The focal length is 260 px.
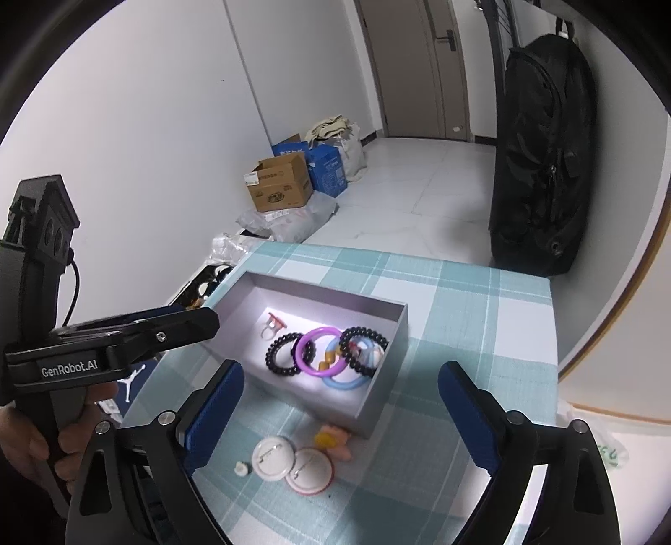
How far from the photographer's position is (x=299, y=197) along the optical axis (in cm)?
111.1

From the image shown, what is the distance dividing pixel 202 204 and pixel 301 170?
483mm

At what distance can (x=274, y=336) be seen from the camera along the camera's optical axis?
0.280 m

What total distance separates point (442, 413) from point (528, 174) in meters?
0.336

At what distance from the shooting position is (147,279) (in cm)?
85.1

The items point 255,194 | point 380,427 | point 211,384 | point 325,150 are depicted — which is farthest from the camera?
point 325,150

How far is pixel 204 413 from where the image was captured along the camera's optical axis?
7.1cm

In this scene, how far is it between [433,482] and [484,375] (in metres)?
0.102

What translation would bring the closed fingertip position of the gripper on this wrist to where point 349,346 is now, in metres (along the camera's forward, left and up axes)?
(0.083, -0.004, -0.010)

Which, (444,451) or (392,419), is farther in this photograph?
(392,419)

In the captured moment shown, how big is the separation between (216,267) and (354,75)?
6.426 ft

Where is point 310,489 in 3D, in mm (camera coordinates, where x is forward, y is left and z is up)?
(157, 25, -155)

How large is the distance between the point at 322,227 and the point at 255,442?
1.117 m

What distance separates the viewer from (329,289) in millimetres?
227

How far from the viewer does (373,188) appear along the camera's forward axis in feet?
4.653

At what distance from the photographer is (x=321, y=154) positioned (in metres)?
1.220

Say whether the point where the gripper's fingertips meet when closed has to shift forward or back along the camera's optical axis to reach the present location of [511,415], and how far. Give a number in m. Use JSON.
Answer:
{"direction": "back", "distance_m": 0.065}

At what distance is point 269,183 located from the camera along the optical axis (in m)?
1.075

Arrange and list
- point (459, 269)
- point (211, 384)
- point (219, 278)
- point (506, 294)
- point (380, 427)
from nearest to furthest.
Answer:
point (211, 384) → point (380, 427) → point (506, 294) → point (459, 269) → point (219, 278)

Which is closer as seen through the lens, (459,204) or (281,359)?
(281,359)

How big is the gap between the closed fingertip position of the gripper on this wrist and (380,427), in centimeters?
10.0

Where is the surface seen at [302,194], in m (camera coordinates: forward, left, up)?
(1.121, 0.183, 0.440)

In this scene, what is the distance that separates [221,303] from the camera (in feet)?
0.817

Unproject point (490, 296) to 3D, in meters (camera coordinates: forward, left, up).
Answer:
(0.251, -0.163, -0.007)

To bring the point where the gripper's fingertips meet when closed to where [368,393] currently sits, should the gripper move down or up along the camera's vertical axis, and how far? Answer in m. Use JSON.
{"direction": "down", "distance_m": 0.027}

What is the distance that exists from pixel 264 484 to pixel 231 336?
0.163 m
